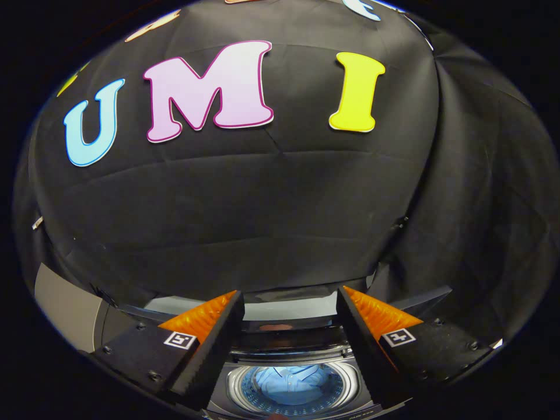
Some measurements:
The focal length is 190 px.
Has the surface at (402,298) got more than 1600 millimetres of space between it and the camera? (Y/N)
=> N.
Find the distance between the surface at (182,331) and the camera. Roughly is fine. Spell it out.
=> Seventy-six millimetres.
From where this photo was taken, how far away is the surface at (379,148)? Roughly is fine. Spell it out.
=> Five hundred twenty-one millimetres.
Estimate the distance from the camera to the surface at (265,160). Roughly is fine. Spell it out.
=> Five hundred twelve millimetres.
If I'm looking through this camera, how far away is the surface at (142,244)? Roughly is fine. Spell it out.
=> Five hundred ninety-six millimetres.
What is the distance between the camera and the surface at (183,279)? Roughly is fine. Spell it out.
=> Seven hundred thirty-one millimetres.
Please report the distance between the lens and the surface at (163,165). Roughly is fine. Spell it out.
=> Four hundred sixty-nine millimetres.
